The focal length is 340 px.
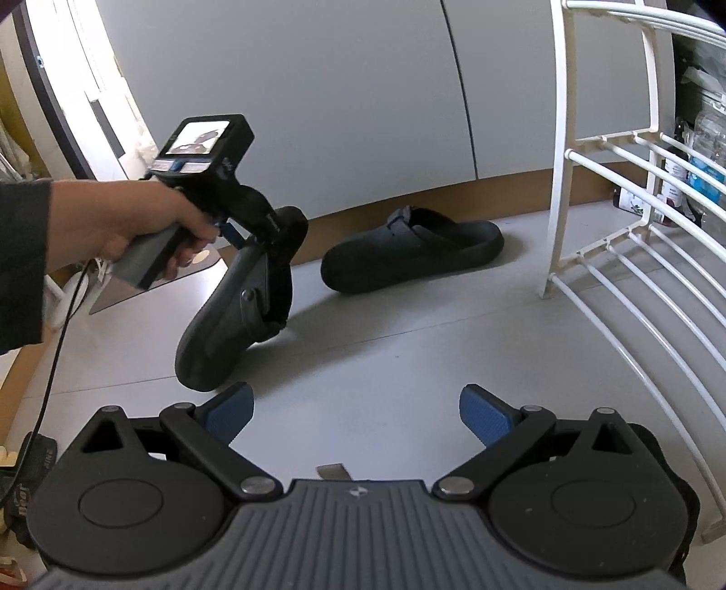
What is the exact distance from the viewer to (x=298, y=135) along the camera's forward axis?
0.443 meters

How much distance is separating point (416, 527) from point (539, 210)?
24.87 inches

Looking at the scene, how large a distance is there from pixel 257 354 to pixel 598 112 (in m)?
0.689

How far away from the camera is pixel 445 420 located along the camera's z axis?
33.7cm

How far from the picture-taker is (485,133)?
1.447 feet

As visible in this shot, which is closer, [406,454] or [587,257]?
[406,454]

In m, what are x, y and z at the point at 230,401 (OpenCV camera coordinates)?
(-0.046, 0.033, 0.109)

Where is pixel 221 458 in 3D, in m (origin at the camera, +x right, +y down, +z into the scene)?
(-0.030, 0.032, 0.062)

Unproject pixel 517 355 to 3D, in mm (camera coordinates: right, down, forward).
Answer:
(185, 56, 367)

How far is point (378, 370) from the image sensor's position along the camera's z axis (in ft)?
1.339

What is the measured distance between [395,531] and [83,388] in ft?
2.717

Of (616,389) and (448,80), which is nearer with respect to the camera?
(616,389)

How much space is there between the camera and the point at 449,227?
50.0 cm

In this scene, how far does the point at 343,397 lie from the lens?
0.392 m

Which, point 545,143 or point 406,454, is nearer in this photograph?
point 406,454

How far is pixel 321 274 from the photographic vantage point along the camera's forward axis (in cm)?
50.9

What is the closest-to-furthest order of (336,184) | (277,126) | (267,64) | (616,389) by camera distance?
(616,389) → (267,64) → (277,126) → (336,184)

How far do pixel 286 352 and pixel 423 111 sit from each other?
0.402 m

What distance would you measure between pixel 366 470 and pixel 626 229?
50.2cm

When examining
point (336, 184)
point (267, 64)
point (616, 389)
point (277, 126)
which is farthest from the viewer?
point (336, 184)

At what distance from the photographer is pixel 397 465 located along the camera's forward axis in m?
0.315

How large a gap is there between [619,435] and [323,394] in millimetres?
363

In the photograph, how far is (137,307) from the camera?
72.1 centimetres
